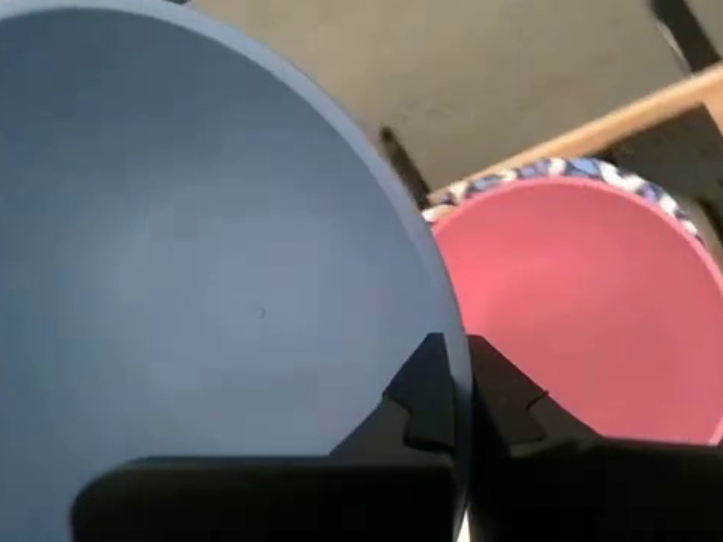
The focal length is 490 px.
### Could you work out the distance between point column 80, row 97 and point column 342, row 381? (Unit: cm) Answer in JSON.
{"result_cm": 9.2}

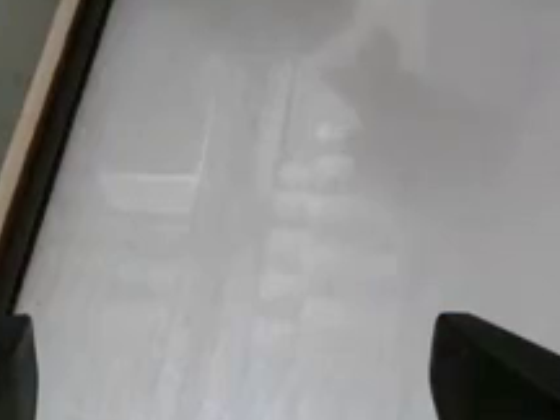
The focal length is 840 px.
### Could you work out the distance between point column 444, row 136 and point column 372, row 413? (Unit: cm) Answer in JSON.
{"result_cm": 19.4}

